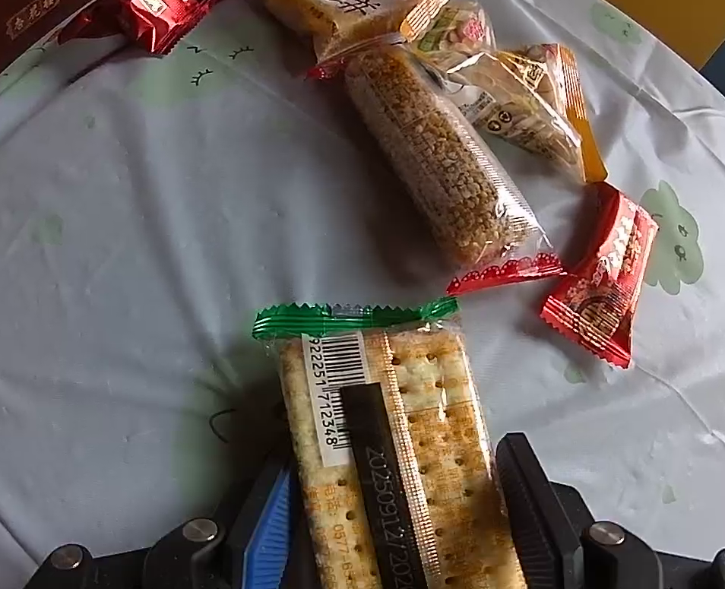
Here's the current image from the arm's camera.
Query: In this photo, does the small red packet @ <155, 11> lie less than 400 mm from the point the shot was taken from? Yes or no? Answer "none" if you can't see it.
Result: yes
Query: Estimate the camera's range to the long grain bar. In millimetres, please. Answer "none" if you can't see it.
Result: 136 mm
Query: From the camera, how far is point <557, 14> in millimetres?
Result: 237 mm
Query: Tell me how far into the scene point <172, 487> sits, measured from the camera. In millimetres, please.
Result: 105 mm
